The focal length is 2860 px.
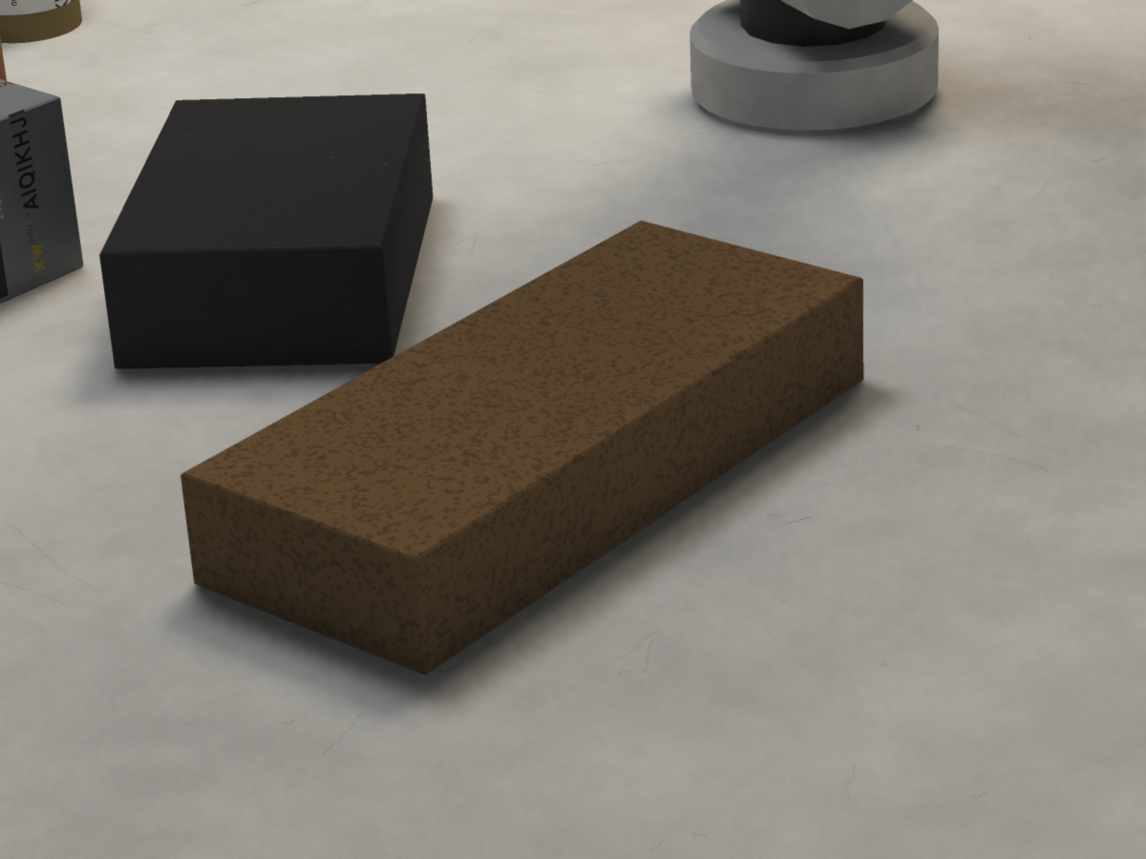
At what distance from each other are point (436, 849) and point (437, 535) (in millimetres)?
115

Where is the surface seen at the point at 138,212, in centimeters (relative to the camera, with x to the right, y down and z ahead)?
(-17.0, -8.5, 111.9)

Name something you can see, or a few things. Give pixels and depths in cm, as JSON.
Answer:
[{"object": "box", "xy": [521, 441], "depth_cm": 94.4}]

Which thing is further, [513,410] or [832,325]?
[832,325]

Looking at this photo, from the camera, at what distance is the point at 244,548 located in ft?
3.051

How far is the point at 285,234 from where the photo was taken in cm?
109.3

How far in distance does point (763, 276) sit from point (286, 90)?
0.401 meters

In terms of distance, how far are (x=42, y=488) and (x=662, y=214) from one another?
32.1 cm

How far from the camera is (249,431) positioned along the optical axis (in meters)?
1.055

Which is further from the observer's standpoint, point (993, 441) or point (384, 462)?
point (993, 441)

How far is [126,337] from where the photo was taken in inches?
43.34

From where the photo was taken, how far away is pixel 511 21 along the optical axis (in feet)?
4.763

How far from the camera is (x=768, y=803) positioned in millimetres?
826

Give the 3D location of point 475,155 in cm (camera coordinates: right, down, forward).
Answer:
(-4.4, -12.4, 129.0)

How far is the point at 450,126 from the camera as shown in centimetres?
132.4

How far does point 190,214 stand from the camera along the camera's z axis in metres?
1.115

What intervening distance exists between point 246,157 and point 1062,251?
33.4 cm

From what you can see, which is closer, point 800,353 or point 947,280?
point 800,353
